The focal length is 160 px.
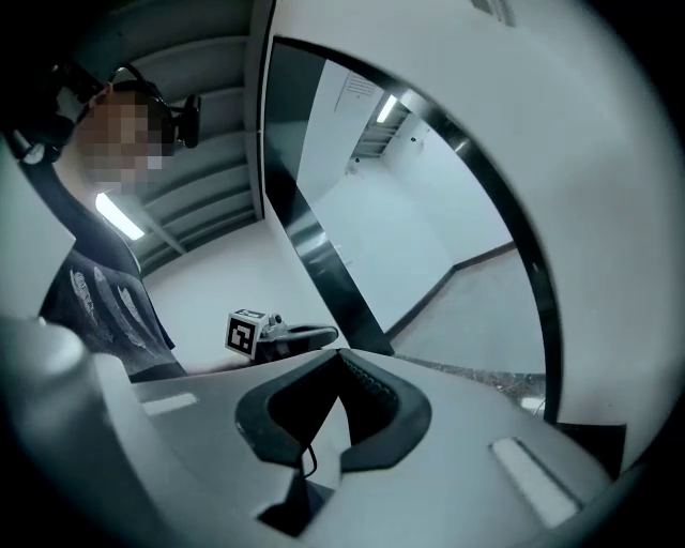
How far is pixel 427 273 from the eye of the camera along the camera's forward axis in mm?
2855

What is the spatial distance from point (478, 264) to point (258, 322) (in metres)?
3.761

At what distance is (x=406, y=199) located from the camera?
3.414 metres

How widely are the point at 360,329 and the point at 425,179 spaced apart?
3351 mm

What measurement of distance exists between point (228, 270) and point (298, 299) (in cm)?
115.5

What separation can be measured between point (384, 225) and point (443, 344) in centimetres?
219.1

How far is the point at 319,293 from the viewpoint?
5.807 feet

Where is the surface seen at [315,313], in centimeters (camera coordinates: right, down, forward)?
(-39.0, 64.0, 232.4)

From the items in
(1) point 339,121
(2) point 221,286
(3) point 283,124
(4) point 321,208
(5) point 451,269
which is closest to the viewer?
(3) point 283,124

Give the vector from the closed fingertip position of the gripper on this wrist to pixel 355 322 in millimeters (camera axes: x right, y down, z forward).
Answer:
(171, 549, 1670)

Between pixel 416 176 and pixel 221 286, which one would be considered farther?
pixel 416 176

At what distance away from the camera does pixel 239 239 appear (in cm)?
234.8

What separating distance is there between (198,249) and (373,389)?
10.052 feet

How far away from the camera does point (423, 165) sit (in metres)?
2.896

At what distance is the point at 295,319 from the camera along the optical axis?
2.215 m

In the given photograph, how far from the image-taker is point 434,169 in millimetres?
2756

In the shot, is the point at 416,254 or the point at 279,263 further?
the point at 416,254

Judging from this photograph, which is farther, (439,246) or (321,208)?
(439,246)

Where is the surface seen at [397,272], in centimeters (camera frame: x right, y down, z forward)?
(95.2, 4.0, 263.9)

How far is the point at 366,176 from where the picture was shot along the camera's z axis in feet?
10.737

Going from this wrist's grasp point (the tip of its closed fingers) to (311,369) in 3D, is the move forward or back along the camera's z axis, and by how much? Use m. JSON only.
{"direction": "back", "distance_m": 0.027}

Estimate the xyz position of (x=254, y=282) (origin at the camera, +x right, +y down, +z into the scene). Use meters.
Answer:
(-1.292, 0.178, 2.209)

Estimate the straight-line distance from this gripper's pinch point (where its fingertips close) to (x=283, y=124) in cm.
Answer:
182.2

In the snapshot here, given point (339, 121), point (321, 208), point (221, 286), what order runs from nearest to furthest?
point (339, 121) → point (221, 286) → point (321, 208)

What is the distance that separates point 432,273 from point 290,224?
106.21 inches

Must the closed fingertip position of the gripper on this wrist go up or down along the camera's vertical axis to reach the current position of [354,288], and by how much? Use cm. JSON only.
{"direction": "down", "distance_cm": 16.8}

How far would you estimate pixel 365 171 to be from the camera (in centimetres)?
331.8
